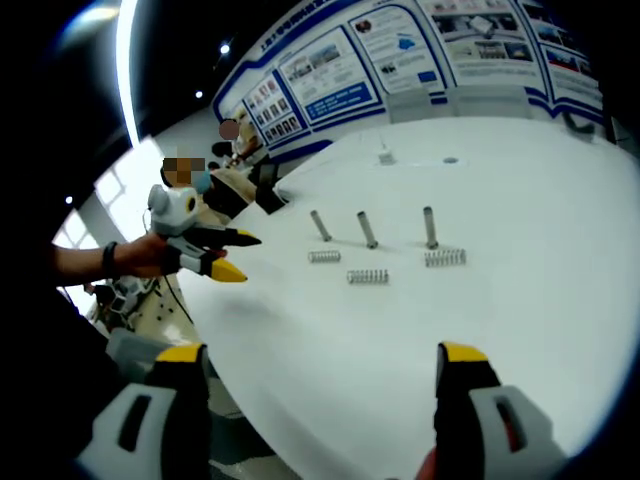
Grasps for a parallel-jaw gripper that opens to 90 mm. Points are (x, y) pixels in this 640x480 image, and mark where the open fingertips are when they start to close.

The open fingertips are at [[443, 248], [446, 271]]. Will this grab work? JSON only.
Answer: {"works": false, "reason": "blocked"}

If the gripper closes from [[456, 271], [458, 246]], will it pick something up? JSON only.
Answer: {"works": true}

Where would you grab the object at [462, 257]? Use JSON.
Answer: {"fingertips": [[419, 263], [472, 256]]}

